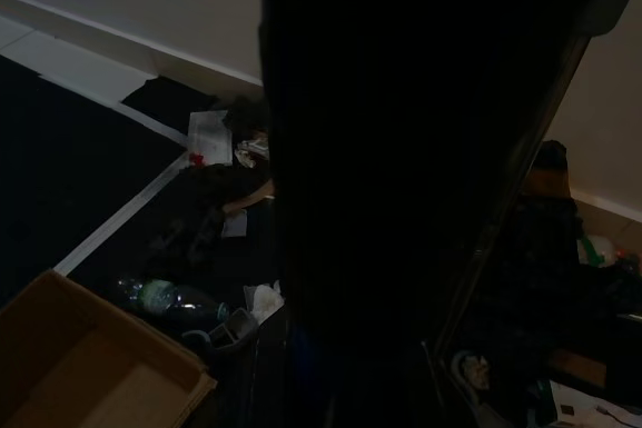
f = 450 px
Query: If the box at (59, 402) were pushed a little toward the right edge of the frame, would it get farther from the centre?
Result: no
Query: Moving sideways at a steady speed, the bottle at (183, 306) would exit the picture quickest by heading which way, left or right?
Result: left
